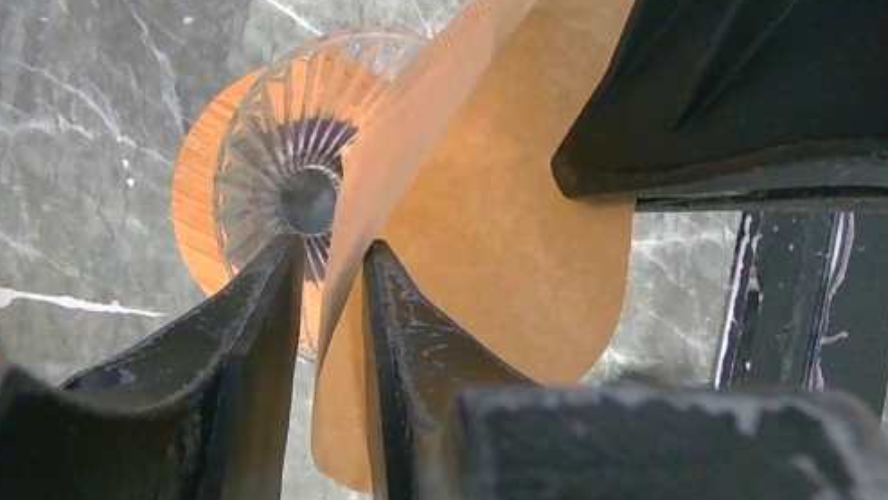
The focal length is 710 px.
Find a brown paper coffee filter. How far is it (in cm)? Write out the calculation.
Position in the image: (527, 265)
Edge pixels: (343, 192), (629, 215)
Size in the image = √((629 - 343)² + (215 - 192)²) = 287 px
Physical size ≈ 6.9 cm
Depth = focal length · physical size / size in the image = 710 · 6.9 / 287 = 17.1 cm
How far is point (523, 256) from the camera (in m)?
0.173
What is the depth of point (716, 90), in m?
0.132
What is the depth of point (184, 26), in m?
0.383
